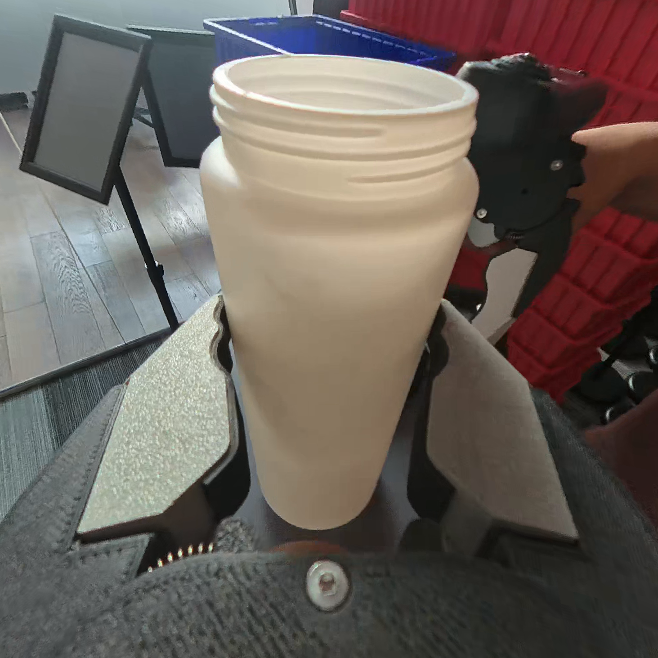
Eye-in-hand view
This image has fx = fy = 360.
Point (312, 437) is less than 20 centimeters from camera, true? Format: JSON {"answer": true}
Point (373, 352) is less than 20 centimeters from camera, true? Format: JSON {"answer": true}
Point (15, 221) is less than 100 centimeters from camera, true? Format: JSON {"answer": false}
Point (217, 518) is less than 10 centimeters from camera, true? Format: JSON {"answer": true}
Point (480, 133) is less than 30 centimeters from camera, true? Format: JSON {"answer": true}
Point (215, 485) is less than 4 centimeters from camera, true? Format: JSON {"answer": false}
